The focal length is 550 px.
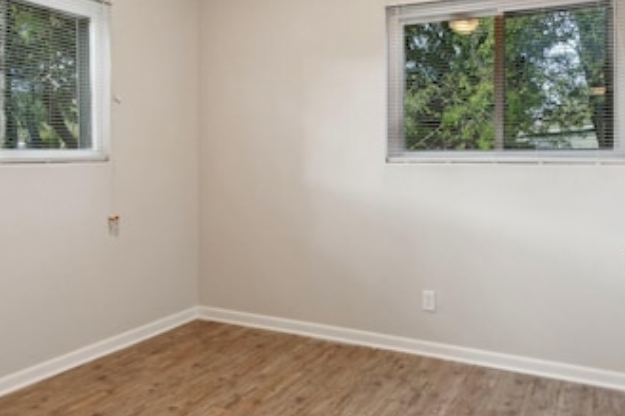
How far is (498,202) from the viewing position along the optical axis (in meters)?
3.12

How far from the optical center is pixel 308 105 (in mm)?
3691

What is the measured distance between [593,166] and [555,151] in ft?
0.71

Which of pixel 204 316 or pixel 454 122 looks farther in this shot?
pixel 204 316

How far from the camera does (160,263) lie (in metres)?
3.89

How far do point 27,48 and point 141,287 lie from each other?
163 cm

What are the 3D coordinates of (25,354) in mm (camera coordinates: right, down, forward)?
(-1513, 762, 3090)

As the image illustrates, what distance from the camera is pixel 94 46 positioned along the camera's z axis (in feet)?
11.0

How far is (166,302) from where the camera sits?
156 inches

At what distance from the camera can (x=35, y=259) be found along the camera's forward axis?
309cm

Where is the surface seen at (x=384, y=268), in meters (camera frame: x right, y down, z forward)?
(0.47, 0.38, 3.52)

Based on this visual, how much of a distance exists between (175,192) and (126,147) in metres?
0.54

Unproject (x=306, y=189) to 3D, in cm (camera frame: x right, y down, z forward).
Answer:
(-3, -14, 376)

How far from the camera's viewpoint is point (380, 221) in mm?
3507

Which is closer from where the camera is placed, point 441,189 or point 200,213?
point 441,189

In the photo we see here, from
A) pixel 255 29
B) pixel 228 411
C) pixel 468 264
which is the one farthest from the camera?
pixel 255 29

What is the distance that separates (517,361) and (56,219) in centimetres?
273

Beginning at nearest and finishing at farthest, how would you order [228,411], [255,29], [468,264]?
[228,411] < [468,264] < [255,29]

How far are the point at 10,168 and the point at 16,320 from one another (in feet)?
2.61

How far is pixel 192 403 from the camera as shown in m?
2.84

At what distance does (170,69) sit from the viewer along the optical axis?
3.84 m

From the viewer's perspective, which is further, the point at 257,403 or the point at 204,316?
the point at 204,316

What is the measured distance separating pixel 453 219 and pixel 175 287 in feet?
6.68
